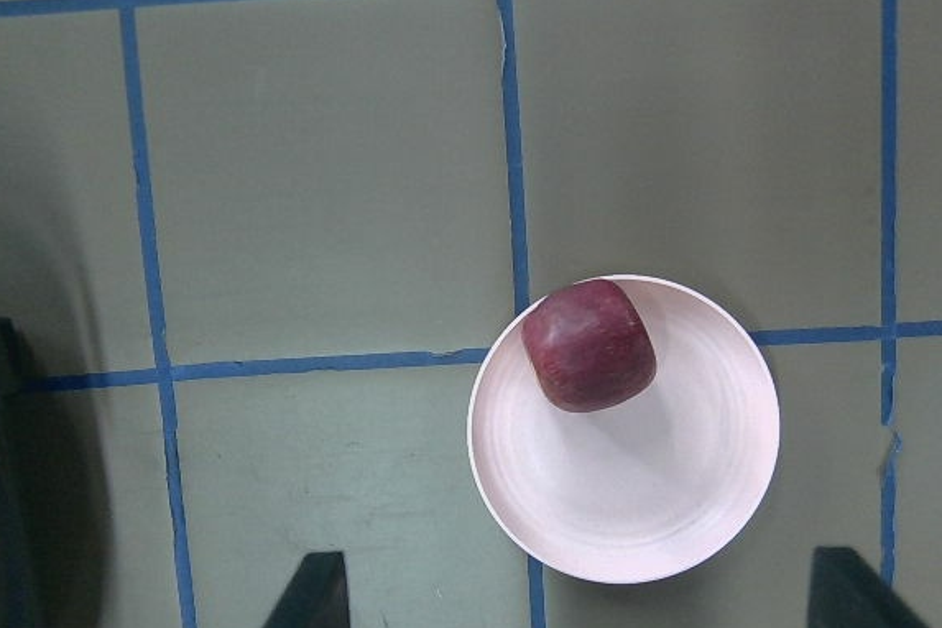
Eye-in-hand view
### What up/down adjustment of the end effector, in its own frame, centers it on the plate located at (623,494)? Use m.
down by 0.107 m

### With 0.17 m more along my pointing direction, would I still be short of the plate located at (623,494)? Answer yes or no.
yes

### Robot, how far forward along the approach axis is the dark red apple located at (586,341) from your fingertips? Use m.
around 0.275 m

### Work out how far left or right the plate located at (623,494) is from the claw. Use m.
right by 0.049 m

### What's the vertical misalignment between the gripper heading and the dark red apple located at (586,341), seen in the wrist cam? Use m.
up by 0.006 m

